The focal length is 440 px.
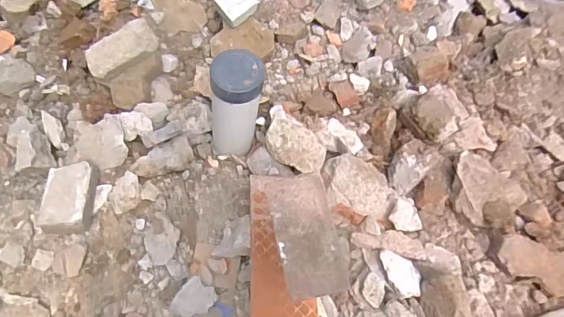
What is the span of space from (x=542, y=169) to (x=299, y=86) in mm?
660

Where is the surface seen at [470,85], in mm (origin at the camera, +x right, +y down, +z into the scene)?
(534, -211, 1316)

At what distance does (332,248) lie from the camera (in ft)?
2.598

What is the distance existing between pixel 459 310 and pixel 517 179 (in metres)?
0.413

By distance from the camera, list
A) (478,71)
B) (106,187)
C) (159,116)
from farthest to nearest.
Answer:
(478,71) > (159,116) > (106,187)

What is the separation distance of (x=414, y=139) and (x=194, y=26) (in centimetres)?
76.0

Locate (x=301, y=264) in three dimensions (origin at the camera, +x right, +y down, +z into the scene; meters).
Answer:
(0.033, 0.184, 0.788)

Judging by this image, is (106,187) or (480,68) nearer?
(106,187)

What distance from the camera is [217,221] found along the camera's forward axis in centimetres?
110.2

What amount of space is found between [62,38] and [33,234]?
0.642 m

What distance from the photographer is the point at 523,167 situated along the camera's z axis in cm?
116.4

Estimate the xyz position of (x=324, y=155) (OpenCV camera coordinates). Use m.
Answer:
(0.105, -0.007, 1.152)

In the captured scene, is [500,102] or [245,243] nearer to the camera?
[245,243]

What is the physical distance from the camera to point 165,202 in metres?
1.110

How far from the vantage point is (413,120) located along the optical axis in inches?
45.33

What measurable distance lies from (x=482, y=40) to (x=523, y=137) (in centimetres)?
44.5

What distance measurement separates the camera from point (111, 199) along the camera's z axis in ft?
3.611

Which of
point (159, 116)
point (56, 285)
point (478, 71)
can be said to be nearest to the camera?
point (56, 285)

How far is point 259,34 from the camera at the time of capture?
53.51 inches

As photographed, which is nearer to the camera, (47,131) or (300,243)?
(300,243)

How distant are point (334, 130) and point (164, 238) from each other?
507 millimetres

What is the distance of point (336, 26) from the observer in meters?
1.442

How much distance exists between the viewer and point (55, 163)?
1.129m
